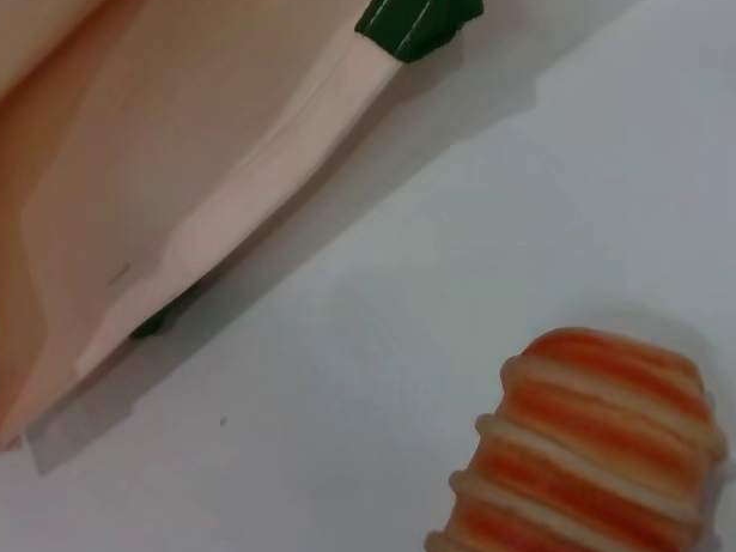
Roughly how far is the point at (373, 429) from the point at (543, 540) in the actual scene? A rough figure will do. Reply in plain English. Answer: Straight line: 9 cm.
How distant is the point at (122, 400) from the point at (649, 188)? A rough figure will do. Reply in plain English. Answer: Close to 23 cm.
Is it more than 36 cm from the camera to the point at (373, 429)? Write 1 for yes and 0 for no. Answer: 0
Which is farther away in this picture, the point at (543, 540) or the point at (649, 188)? Reply in plain English. Answer: The point at (649, 188) sits farther back.
Compute the depth of the point at (122, 400) in camera coordinates. A rough figure will do. Reply in plain English. Answer: Maybe 32 cm.
what is distance of the point at (96, 327) to the camera
A rough figure will do. Reply in plain English. Answer: It's 31 cm away.
